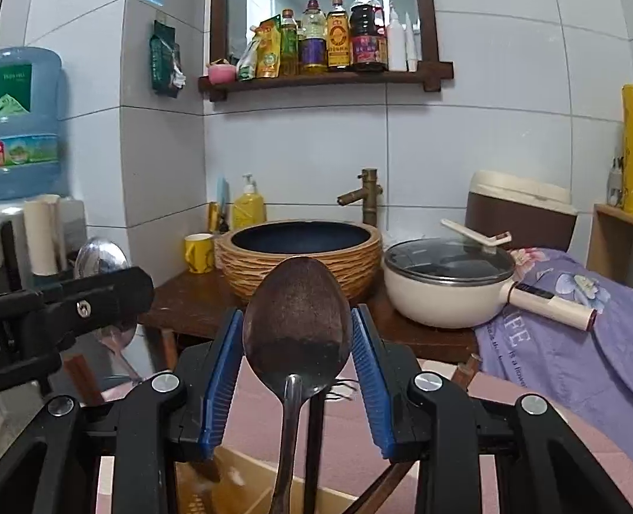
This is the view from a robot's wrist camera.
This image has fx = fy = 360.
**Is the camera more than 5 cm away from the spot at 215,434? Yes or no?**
yes

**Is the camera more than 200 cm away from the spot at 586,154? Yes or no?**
no

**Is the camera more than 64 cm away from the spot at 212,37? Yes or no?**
yes

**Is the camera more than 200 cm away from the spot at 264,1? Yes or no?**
no

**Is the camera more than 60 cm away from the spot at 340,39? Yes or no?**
yes

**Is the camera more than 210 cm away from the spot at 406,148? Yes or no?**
no

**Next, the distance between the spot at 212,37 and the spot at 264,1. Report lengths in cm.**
Estimated: 21.3 cm.

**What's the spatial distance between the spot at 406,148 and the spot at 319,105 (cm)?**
About 28.9 cm, straight-line.

